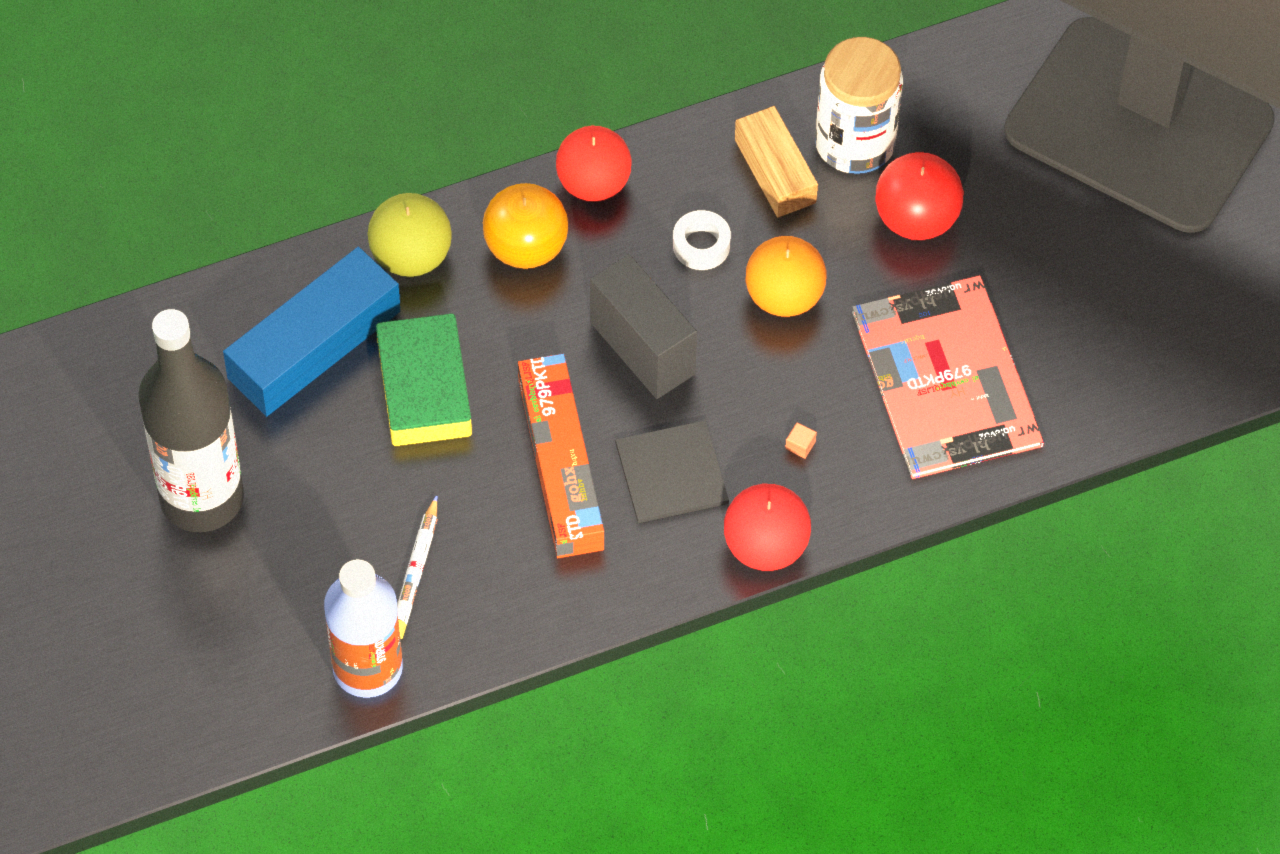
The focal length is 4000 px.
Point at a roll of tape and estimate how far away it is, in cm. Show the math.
Pixel: (701, 255)
Edge pixels: (673, 240), (729, 240)
Span in pixels = 729 − 673 = 56 px
Real span ≈ 5.2 cm
Depth = focal length × real span ÷ span in pixels = 4000 × 5.2 ÷ 56 = 371.4 cm
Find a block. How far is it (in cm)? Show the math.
Pixel: (312, 331)
Edge pixels: (238, 388), (386, 273)
Span in pixels = √((386 − 238)² + (388 − 273)²) = 187 px
Real span ≈ 17.1 cm
Depth = focal length × real span ÷ span in pixels = 4000 × 17.1 ÷ 187 = 365.8 cm
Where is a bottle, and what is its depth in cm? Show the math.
Pixel: (363, 631)
Edge pixels: (328, 632), (398, 624)
Span in pixels = √((398 − 328)² + (632 − 624)²) = 70 px
Real span ≈ 6.0 cm
Depth = focal length × real span ÷ span in pixels = 4000 × 6.0 ÷ 70 = 342.9 cm
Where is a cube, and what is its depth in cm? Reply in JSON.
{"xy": [801, 440], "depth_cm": 361.0}
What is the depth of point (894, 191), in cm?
368.7
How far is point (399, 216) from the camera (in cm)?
366.2
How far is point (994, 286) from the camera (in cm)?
371.4
